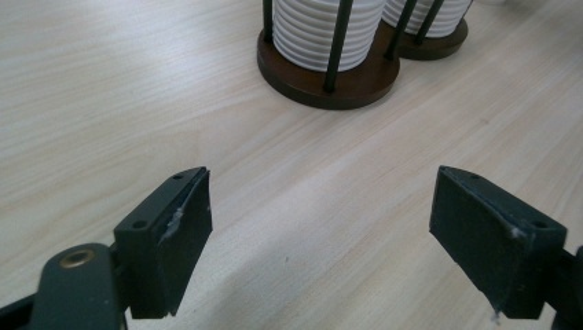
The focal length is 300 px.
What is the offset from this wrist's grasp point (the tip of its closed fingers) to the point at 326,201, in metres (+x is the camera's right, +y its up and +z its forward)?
(0.009, -0.012, 0.049)

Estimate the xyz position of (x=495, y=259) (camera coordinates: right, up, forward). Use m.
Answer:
(0.048, -0.022, 0.070)

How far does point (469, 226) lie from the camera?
0.260 ft

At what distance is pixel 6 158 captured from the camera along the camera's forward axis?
0.157 m

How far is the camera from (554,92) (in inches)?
9.53

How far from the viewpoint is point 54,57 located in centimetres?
20.5

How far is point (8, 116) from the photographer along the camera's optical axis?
0.570ft

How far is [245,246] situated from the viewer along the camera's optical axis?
0.144m

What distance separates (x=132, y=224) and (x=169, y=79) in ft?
0.540

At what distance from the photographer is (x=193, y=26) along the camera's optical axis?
242 mm

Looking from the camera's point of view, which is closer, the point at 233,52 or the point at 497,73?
the point at 233,52

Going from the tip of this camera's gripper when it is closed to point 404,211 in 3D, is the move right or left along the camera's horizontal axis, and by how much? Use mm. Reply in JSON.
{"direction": "right", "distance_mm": 53}

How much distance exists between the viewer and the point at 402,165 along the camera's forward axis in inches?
7.17

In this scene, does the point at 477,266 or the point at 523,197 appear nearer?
the point at 477,266

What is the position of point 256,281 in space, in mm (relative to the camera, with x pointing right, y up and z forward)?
(-16, -53, 135)

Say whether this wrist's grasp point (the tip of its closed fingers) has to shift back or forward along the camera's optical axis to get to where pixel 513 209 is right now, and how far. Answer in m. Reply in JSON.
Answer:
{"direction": "back", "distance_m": 0.044}

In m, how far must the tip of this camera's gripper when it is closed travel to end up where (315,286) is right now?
0.054

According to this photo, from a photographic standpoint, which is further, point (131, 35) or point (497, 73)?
point (497, 73)

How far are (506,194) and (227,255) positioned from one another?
11.3 cm

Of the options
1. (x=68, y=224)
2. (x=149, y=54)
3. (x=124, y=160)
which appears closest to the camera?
(x=68, y=224)

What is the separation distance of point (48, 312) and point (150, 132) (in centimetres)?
14.2

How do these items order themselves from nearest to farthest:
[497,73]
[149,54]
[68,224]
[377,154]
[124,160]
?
[68,224], [124,160], [377,154], [149,54], [497,73]

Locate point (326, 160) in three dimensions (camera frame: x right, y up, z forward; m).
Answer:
(0.021, 0.003, 0.178)

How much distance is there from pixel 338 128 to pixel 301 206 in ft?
0.206

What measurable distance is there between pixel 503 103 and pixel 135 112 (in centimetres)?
26.4

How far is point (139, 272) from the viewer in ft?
0.215

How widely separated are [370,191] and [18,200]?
0.591ft
